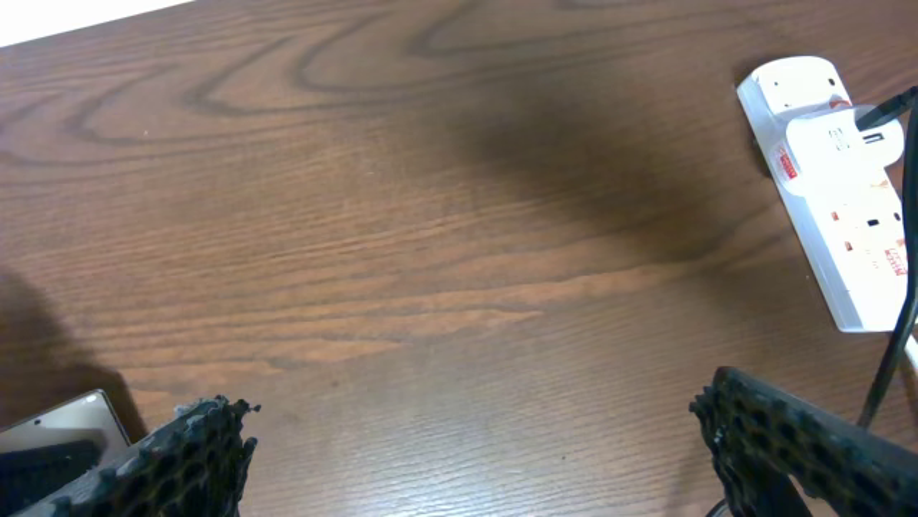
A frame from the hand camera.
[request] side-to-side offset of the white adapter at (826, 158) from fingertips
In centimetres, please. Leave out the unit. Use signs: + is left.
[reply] -24.2
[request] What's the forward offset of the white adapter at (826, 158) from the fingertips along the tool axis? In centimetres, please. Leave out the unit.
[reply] 23.1
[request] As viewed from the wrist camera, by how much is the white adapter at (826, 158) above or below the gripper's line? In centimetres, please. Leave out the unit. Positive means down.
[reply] -0.4
